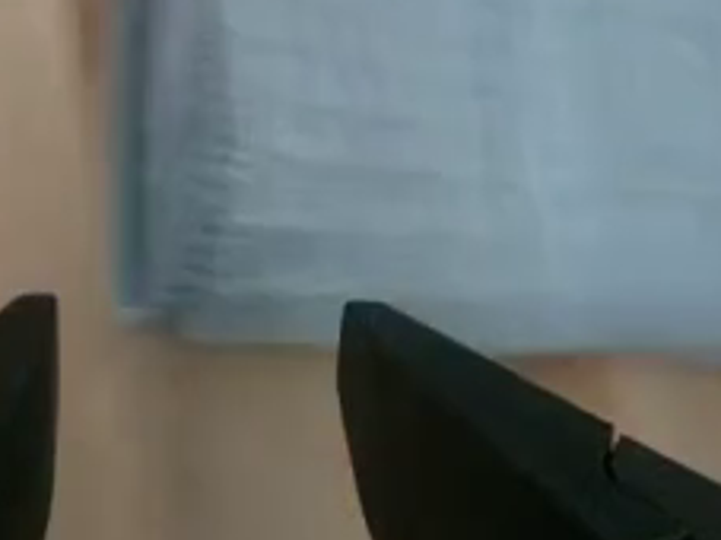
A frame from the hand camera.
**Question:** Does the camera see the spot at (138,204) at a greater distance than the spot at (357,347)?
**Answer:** yes

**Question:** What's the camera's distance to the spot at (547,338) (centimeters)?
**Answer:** Maybe 17.1 centimetres.

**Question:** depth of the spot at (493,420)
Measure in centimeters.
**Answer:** I'd say 8.2 centimetres.

